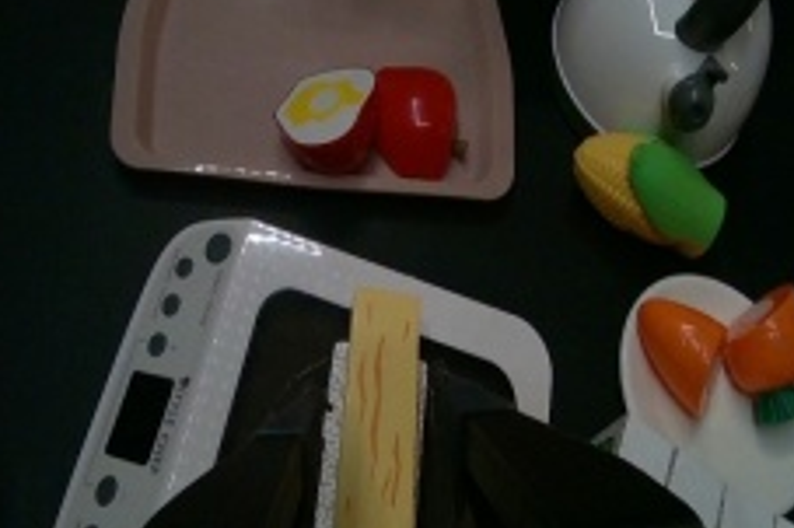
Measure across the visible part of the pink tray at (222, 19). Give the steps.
Physical size ~ 22.8 cm
Opposite edges: (119, 37), (508, 80)
Size in pixels = sqrt((508 - 119)**2 + (80 - 37)**2) = 391 px
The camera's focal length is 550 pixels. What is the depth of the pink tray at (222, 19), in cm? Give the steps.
Depth = focal length * physical size / size in pixels = 550 * 22.8 / 391 = 32.1 cm
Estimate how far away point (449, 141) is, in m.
0.30
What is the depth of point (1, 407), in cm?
24.4
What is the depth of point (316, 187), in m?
0.29
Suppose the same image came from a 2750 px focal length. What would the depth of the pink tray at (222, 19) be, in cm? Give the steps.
Depth = focal length * physical size / size in pixels = 2750 * 22.8 / 391 = 160.4 cm
